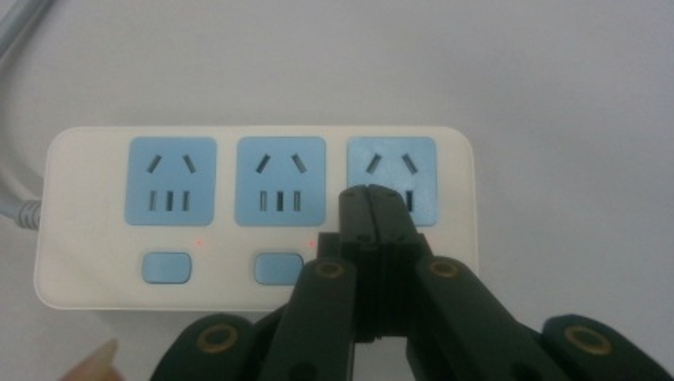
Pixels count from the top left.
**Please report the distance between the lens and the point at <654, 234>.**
15.8 centimeters

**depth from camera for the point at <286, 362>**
5.1 centimeters

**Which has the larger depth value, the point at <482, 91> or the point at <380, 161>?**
The point at <482, 91>

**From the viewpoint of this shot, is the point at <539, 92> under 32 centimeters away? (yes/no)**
Yes

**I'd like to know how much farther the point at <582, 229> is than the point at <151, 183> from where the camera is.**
2.8 centimeters

